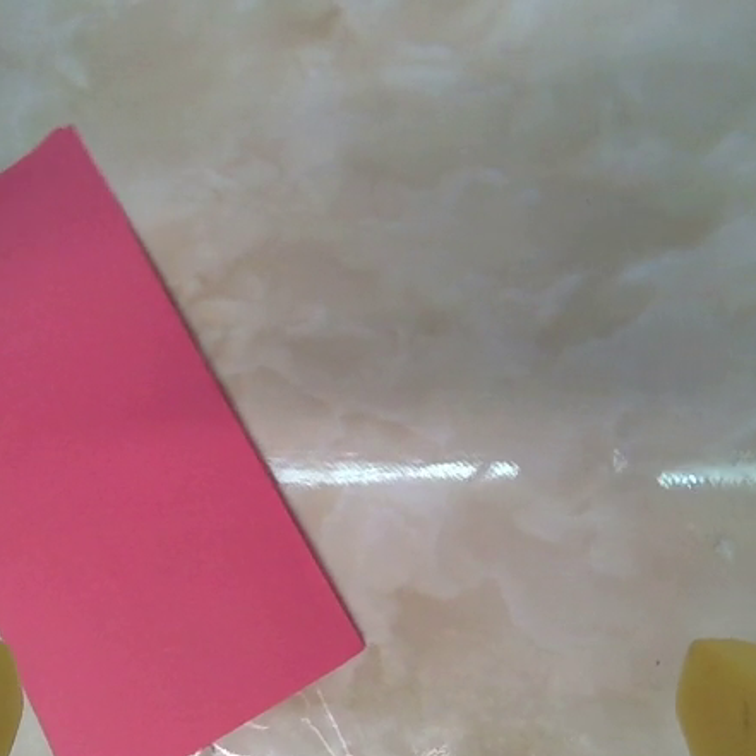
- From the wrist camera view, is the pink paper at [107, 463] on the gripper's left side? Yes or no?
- Yes
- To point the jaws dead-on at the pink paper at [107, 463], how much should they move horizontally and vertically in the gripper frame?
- Shift 74mm left and 31mm down.
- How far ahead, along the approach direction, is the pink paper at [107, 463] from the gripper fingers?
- Looks like 113mm.
